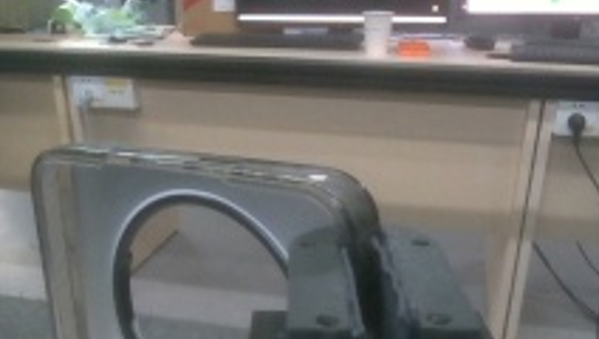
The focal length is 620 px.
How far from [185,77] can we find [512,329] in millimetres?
1076

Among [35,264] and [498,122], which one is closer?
[498,122]

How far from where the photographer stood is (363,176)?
5.107ft

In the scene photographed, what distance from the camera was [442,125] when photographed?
57.74 inches

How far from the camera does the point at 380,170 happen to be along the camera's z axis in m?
1.540

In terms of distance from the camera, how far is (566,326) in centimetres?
166.5

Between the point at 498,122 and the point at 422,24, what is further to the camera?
the point at 422,24

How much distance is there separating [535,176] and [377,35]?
494mm

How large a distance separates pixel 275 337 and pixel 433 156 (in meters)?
1.450

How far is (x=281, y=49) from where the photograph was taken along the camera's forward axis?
1532 millimetres

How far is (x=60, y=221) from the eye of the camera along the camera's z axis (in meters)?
0.172

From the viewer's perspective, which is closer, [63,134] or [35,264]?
[63,134]

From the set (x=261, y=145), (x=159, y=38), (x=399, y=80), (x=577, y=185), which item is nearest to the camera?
(x=399, y=80)

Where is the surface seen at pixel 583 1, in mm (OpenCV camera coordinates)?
(723, -424, 1605)

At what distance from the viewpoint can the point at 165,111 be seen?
160.3cm

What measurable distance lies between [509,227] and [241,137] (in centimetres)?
70.8

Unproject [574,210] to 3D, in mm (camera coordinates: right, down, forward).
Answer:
(644, 97, 1424)

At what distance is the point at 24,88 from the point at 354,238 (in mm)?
1721

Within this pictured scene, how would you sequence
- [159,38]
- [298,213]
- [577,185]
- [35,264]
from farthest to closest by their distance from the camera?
[35,264], [159,38], [577,185], [298,213]

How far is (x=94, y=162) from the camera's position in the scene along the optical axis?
0.546ft

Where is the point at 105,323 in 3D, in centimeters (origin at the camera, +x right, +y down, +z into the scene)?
(-5.6, 4.5, 17.5)

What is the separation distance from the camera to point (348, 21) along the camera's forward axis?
1.742m
